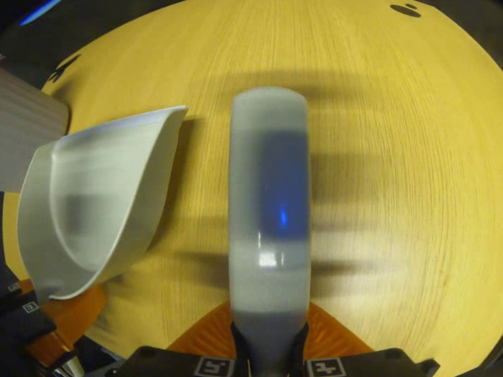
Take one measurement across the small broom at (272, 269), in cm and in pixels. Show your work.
True size: about 3.6 cm
Edge pixels: (229, 270), (310, 269)
Size in the image = sqrt((310 - 229)^2 + (270 - 269)^2) = 81 px
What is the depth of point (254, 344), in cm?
9.0
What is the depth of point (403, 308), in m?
0.145
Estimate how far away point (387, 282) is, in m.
0.150
